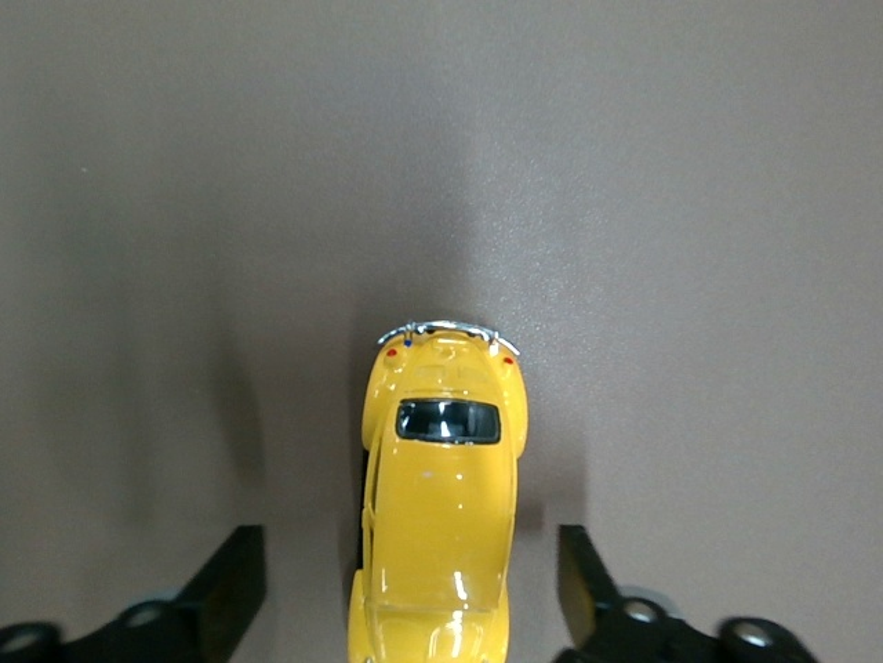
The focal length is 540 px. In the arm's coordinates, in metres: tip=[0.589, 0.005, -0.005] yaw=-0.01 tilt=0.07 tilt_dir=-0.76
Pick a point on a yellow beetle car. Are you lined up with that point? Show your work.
Yellow beetle car: pixel (446, 399)
Spot straight below the gripper: (412, 539)
Error right in the picture ~ 0.010 m
Error up in the picture ~ 0.051 m
Picture right, in the arm's axes = (cos(yaw), sin(yaw)) = (cos(-0.01), sin(-0.01)) = (1.000, -0.010)
Picture up, in the arm's axes = (-sin(yaw), cos(yaw)) = (0.010, 1.000)
Move = error right * picture right + error up * picture up = 0.010 * (1.000, -0.010) + 0.051 * (0.010, 1.000) = (0.011, 0.051) m
Target = tip + move = (0.589, 0.005) + (0.011, 0.051) = (0.600, 0.056) m
Length of the move = sqrt(0.011**2 + 0.051**2) = 0.052 m
Lined up (within 0.02 m)? 0.052 >= 0.02, so no
